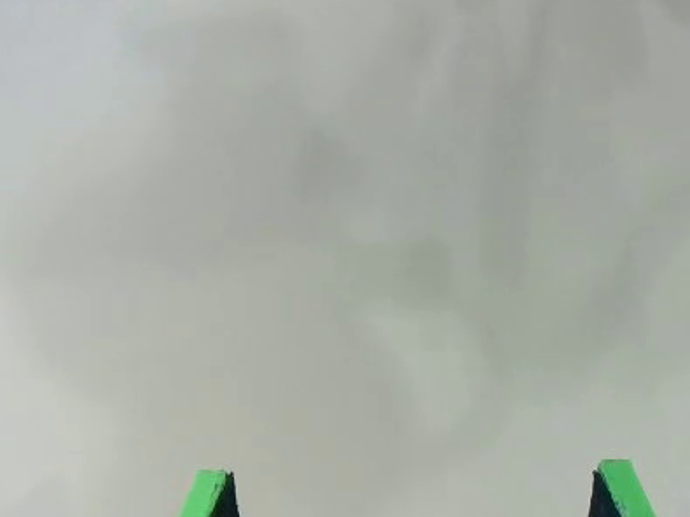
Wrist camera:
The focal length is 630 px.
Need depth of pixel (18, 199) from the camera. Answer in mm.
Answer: around 311 mm
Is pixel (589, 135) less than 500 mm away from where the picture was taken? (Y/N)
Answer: Y
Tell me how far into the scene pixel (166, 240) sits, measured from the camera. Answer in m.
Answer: around 0.302 m
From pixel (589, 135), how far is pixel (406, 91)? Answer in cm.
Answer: around 9.0 cm
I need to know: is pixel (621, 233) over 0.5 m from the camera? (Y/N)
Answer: N
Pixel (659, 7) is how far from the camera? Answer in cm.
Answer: around 28.1 cm
